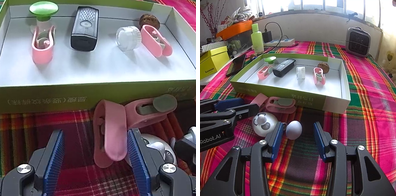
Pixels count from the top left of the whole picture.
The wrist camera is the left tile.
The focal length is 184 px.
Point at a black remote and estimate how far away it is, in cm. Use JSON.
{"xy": [84, 28], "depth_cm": 18.7}
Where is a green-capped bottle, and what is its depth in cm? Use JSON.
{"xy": [43, 15], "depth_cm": 18.0}
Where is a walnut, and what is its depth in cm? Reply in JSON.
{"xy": [149, 20], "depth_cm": 23.0}
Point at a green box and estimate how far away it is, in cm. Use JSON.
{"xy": [83, 99], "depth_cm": 14.0}
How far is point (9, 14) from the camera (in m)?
0.209
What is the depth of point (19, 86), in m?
0.115
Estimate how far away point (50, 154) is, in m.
0.086
